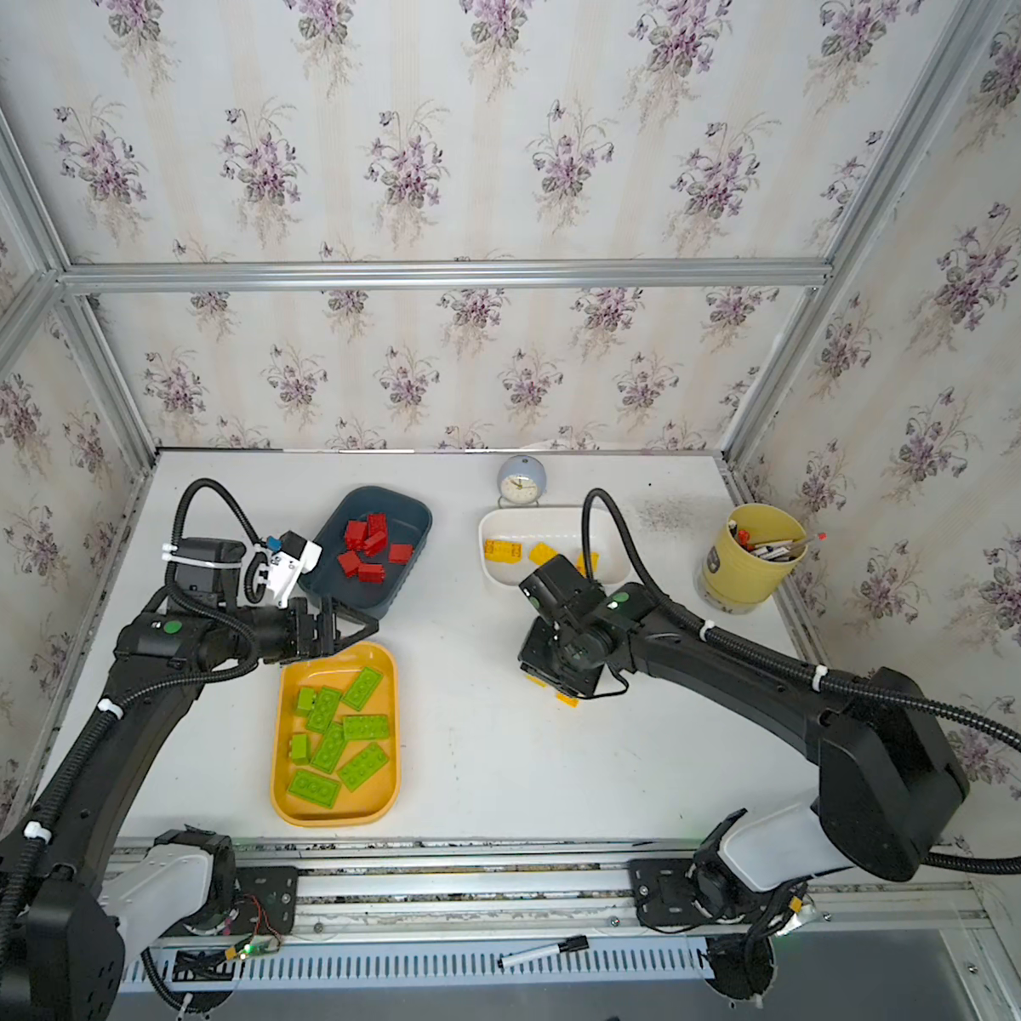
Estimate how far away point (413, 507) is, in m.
1.085
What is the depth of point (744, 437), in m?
1.242
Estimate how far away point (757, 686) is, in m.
0.499
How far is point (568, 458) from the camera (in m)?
1.276
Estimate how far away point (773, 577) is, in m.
0.948
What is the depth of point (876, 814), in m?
0.428
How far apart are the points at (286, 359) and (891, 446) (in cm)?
98.5
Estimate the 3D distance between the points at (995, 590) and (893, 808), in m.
0.492
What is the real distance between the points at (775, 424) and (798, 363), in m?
0.128
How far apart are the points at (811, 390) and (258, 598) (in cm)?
98.6
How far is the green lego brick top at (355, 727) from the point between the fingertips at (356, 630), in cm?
18.8
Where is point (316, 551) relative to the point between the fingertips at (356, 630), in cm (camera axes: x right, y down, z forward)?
-4.6, -9.6, -2.0
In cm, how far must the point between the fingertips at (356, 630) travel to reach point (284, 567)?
11.7
